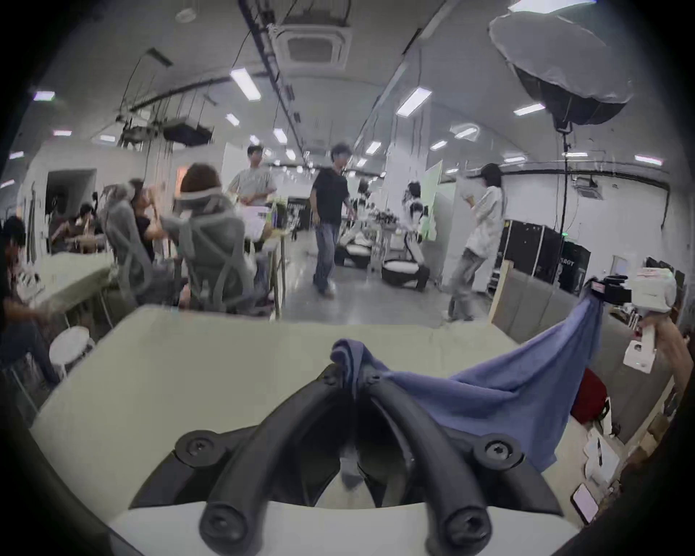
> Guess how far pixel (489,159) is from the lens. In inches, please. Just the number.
221.9
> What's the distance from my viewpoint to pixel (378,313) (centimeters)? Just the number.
223.1
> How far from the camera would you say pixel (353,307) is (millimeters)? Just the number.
2320
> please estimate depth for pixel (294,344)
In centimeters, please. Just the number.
73.3
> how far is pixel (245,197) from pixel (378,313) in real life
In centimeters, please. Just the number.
206.2
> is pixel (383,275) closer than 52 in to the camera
No
